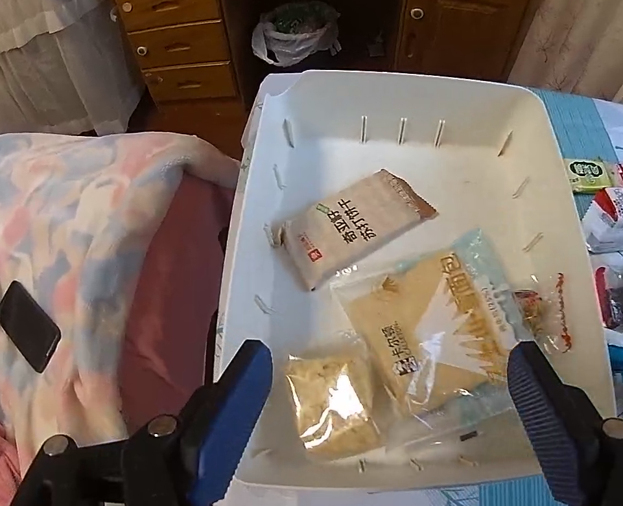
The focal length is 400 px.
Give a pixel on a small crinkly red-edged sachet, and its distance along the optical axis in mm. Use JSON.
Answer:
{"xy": [540, 308], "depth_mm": 253}

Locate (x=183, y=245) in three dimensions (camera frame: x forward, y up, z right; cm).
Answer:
(53.0, 1.0, -17.7)

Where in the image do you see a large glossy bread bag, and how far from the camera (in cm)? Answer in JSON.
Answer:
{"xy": [440, 324], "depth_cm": 25.8}

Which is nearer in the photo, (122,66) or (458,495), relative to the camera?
(458,495)

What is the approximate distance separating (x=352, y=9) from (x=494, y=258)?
122.5 centimetres

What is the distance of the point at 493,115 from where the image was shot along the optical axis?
32.0 centimetres

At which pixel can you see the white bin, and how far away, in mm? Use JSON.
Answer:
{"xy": [573, 221], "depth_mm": 235}

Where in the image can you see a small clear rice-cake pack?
(330, 402)

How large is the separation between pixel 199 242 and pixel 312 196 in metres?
0.276

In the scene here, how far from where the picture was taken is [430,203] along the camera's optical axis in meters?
0.339

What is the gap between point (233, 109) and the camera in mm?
1217

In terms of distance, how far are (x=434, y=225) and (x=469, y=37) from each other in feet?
2.765

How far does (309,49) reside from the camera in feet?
3.712

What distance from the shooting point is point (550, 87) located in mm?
706

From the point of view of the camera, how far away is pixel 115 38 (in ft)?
3.249

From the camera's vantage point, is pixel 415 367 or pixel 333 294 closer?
pixel 415 367

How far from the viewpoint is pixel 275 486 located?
7.17 inches

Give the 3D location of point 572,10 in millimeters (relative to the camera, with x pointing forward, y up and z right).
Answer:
(586, 519, 522)

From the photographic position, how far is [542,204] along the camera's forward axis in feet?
0.923

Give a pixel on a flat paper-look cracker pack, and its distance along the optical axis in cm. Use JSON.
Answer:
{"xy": [352, 227], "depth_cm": 31.9}

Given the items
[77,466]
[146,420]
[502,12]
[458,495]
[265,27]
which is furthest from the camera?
[265,27]

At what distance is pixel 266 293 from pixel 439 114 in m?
0.217
